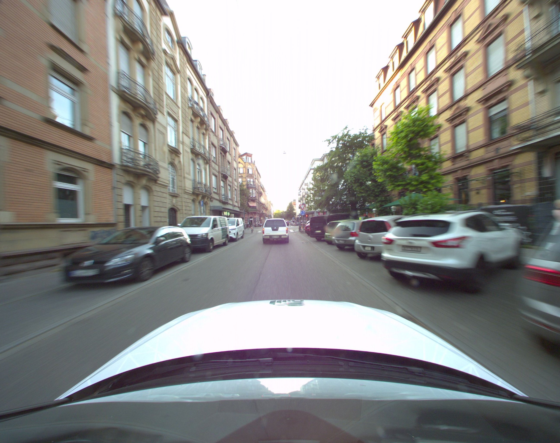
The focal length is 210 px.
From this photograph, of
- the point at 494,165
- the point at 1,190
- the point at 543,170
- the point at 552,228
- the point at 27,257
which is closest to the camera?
the point at 552,228

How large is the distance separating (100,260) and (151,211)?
27.7ft

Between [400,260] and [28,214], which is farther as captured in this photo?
[28,214]

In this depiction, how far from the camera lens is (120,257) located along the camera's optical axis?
5.02 metres

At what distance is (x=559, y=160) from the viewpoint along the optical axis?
937 centimetres

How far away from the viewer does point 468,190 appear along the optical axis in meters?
13.7

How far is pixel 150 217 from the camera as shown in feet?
40.6

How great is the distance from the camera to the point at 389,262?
4.84m

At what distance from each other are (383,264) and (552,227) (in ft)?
9.78

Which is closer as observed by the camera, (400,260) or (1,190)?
(400,260)

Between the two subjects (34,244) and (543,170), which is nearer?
(34,244)

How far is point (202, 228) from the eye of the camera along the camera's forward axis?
1078 cm

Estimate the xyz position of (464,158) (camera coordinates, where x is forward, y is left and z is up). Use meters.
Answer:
(14.03, -12.12, 4.06)

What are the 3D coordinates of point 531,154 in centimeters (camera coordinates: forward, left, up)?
(1027, -1214, 319)

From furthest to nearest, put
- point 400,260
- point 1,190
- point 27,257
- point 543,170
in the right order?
point 543,170
point 27,257
point 1,190
point 400,260

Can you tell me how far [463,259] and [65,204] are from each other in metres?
12.1

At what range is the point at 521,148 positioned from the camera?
981 centimetres

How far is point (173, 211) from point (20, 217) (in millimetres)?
9531

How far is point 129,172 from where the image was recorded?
34.5ft

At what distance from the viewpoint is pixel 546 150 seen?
9451mm

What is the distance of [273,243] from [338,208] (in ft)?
43.7

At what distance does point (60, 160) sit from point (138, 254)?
5.31m

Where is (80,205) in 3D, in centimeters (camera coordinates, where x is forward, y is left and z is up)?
(825, 802, 58)
